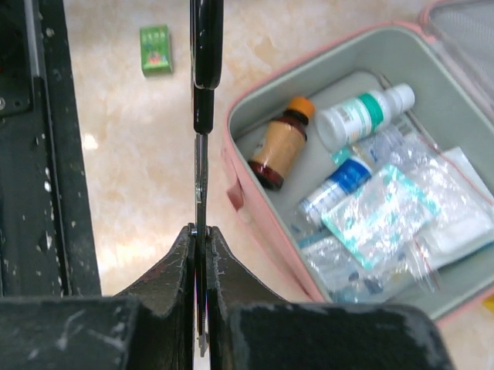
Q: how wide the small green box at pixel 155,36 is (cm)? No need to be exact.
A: 4
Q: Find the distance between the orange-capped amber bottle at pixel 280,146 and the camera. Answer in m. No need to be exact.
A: 0.34
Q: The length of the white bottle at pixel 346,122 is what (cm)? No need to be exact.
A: 11
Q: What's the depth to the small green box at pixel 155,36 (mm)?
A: 405
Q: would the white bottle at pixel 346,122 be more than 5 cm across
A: No
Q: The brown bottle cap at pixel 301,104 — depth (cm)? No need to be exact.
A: 35
